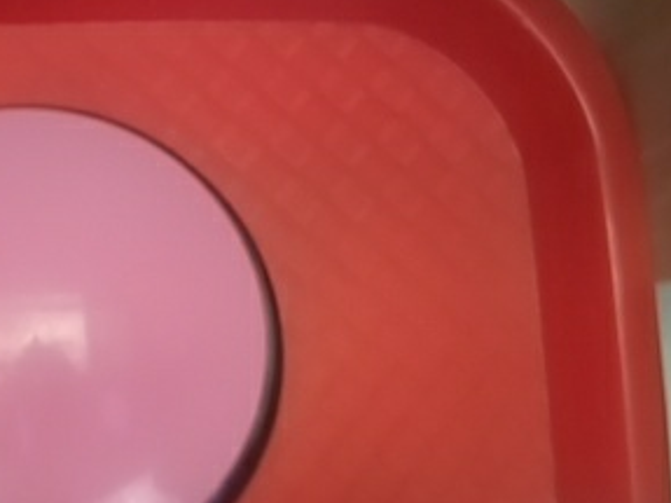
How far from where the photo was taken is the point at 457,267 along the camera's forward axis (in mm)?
163

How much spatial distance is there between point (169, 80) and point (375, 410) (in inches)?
2.99

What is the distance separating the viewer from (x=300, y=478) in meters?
0.147

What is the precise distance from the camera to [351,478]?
0.150 metres

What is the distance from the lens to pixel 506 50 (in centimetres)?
16.1

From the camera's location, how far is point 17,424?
100 millimetres

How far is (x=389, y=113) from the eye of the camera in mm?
163

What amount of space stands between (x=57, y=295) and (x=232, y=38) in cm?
7.3

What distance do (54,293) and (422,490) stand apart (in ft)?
0.283

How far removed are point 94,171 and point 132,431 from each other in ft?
0.124

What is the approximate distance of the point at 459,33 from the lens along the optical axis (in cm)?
16.3

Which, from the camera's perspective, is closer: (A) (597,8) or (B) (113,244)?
(B) (113,244)

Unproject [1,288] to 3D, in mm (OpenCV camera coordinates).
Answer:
(-46, 5, 102)

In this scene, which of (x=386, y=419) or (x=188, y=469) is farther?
(x=386, y=419)

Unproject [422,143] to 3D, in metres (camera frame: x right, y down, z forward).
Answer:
(0.018, -0.022, 0.165)

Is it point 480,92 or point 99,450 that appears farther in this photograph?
point 480,92

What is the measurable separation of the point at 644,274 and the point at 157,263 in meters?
0.097

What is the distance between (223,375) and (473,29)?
9.0cm

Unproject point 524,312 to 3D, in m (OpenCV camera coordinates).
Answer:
(0.040, 0.013, 0.167)

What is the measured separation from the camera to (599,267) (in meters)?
0.157

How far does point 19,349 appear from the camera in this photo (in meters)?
0.101
